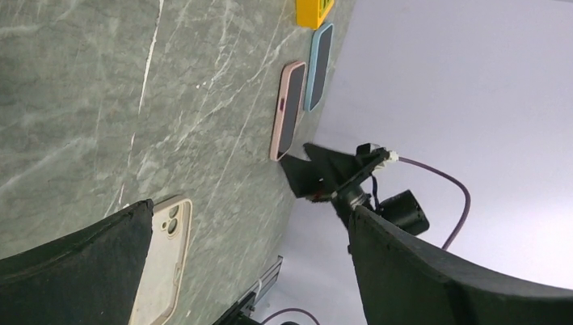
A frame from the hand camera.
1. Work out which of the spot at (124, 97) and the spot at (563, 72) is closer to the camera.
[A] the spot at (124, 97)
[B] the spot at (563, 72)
[A]
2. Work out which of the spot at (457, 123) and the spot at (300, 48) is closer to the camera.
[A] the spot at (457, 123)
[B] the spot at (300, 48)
[B]
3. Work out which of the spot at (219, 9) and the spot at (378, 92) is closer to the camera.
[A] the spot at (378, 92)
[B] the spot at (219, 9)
[B]
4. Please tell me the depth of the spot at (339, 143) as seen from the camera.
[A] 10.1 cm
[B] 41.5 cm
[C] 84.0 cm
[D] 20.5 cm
[C]
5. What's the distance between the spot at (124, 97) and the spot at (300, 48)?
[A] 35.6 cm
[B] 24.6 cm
[A]
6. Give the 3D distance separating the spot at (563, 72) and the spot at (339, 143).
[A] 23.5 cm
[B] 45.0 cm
[B]
